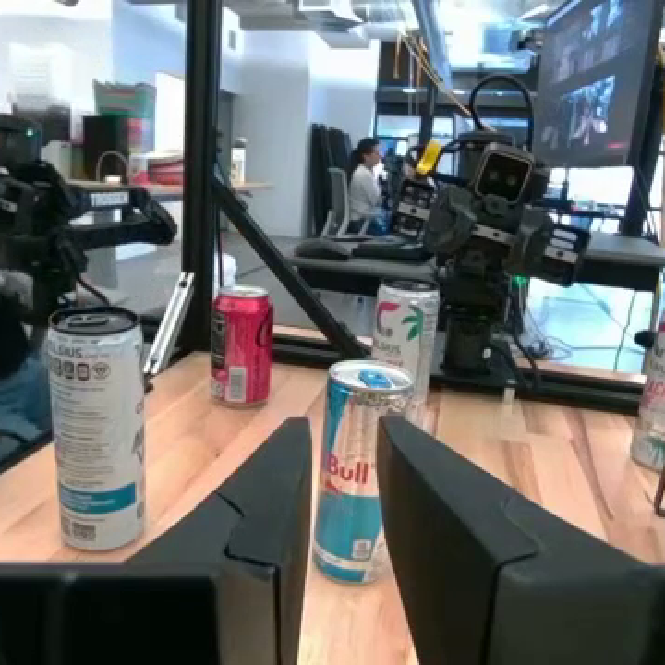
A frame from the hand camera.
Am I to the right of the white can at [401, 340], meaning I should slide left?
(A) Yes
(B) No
(B) No
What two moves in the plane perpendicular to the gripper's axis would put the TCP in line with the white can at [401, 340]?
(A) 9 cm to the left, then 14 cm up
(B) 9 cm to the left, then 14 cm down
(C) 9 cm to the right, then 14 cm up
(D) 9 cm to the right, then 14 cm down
(D) 9 cm to the right, then 14 cm down
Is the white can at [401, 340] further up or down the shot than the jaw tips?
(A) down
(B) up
(B) up
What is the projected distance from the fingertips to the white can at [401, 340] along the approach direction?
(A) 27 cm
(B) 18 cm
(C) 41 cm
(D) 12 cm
(C) 41 cm
